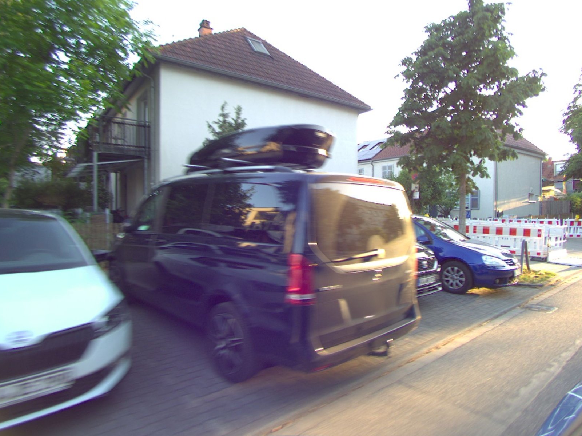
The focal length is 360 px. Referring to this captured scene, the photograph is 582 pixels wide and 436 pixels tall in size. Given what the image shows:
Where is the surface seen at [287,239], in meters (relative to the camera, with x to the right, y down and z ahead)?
(-0.02, 0.16, 2.79)

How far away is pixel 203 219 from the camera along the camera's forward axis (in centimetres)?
370

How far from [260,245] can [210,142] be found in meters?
2.03

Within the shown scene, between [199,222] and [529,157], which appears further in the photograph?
[529,157]

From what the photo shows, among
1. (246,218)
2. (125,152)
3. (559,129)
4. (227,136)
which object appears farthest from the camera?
(559,129)

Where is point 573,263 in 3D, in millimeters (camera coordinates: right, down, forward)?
(8429, 1312, 10859)

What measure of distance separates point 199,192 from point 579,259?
12746mm

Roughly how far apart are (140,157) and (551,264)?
13.1 meters

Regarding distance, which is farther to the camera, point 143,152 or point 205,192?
point 143,152

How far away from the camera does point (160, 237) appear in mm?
4326

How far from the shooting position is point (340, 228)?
2850mm

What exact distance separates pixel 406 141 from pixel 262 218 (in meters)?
8.24

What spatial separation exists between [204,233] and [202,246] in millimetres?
151

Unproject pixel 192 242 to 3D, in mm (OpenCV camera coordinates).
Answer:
(-1018, 244, 3732)

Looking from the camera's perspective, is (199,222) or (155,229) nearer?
(199,222)

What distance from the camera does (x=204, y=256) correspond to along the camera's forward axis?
3.61 m

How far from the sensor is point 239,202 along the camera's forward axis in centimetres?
332

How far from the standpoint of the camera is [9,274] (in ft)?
9.24

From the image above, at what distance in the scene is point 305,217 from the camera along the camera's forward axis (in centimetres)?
275

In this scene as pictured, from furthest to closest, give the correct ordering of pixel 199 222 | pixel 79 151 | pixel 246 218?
1. pixel 79 151
2. pixel 199 222
3. pixel 246 218

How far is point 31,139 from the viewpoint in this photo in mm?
10983

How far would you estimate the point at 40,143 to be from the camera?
11194 mm

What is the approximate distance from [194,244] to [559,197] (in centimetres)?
4185
